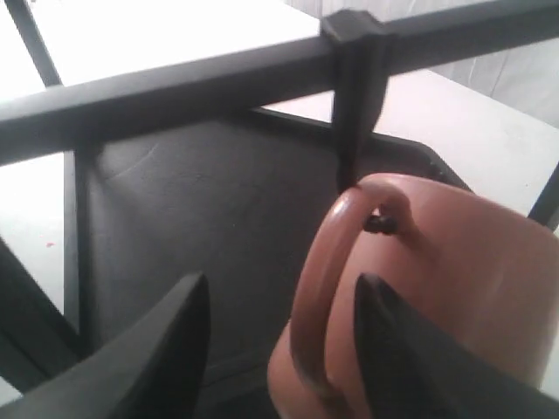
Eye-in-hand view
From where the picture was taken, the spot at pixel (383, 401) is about 8.4 cm away.
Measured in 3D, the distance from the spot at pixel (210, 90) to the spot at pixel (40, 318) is 8.4 cm.
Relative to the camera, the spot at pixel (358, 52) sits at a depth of 9.6 cm.
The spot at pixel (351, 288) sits 11.6 cm from the camera.
